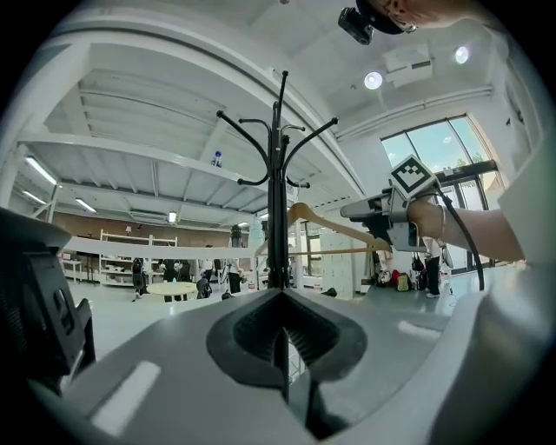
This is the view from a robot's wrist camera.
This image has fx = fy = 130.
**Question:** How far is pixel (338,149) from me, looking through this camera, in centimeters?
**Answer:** I'd estimate 184.8 centimeters.

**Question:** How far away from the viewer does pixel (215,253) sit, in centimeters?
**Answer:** That's 54.9 centimeters.

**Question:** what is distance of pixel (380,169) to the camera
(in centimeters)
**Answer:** It's roughly 306.7 centimeters from the lens.

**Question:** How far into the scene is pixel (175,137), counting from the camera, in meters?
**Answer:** The camera is 1.303 meters from pixel (175,137).

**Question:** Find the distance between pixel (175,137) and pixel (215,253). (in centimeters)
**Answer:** Roughly 183.3 centimeters in a straight line.

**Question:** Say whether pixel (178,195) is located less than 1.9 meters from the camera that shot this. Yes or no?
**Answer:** yes

